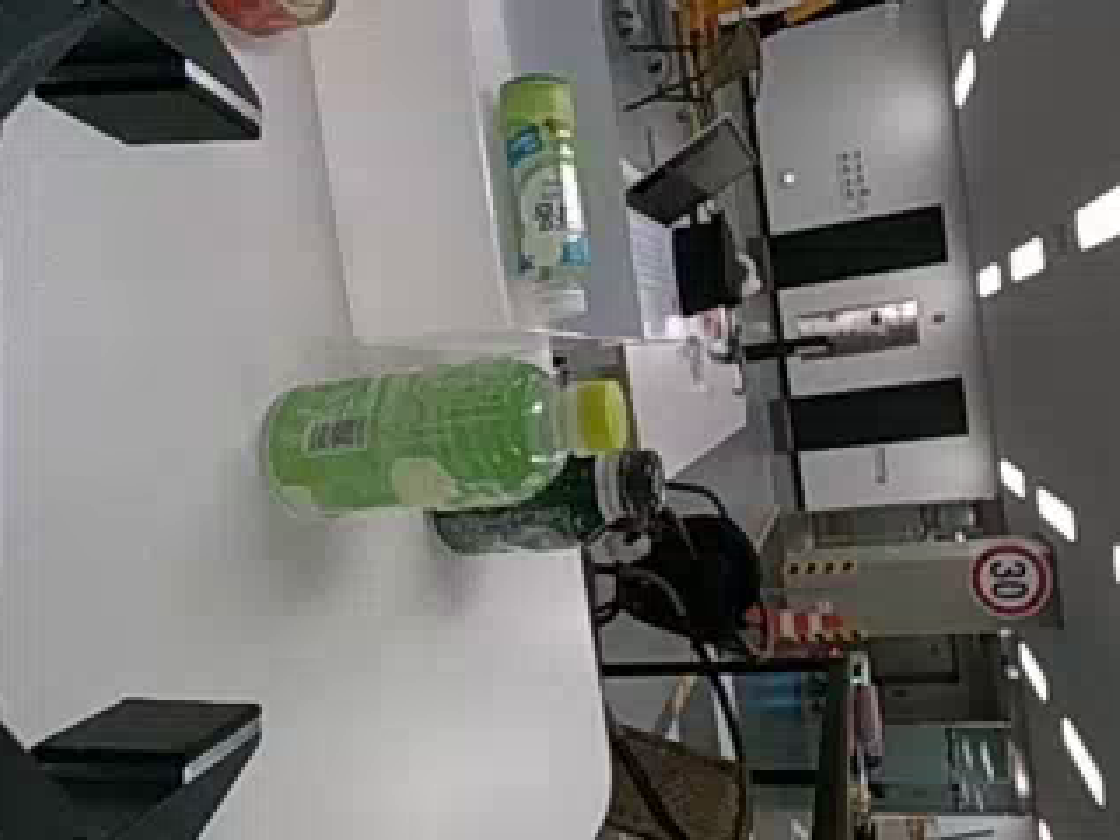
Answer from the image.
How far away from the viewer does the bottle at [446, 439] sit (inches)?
11.8 in or so.

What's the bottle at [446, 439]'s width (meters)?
The bottle at [446, 439]: about 0.058 m.

